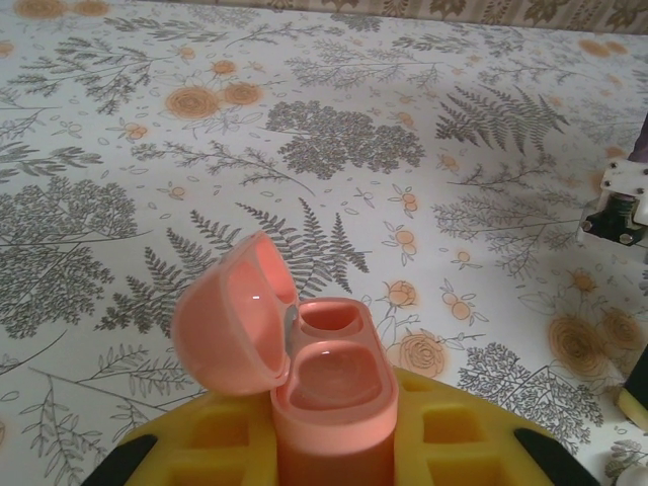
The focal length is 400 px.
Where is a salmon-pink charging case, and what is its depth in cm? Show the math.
Position in the image: (246, 336)
Edge pixels: (196, 282), (394, 424)
Apparent span = √((394 − 196)² + (424 − 282)²) = 244 px
Real span ≈ 3.8 cm
Depth = focal length × real span / apparent span = 400 × 3.8 / 244 = 6.2 cm
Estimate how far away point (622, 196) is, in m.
0.19
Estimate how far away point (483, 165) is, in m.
0.33
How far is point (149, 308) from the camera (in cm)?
21.7
